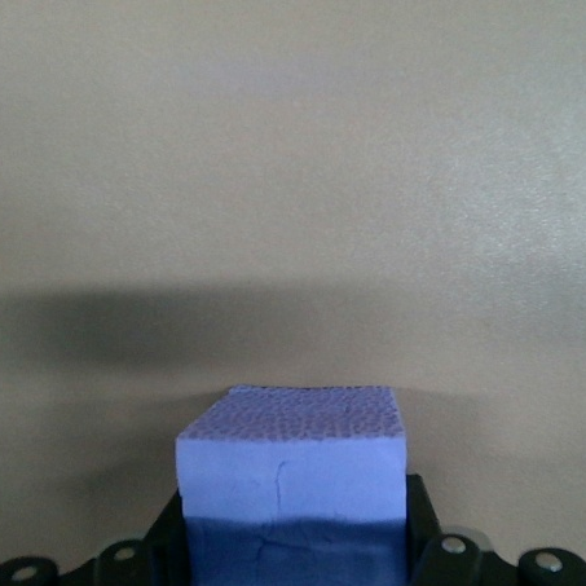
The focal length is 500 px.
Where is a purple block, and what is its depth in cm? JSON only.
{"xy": [291, 472], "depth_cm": 12.8}
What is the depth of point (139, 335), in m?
0.18
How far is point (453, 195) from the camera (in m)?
0.17
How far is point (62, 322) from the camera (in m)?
0.19
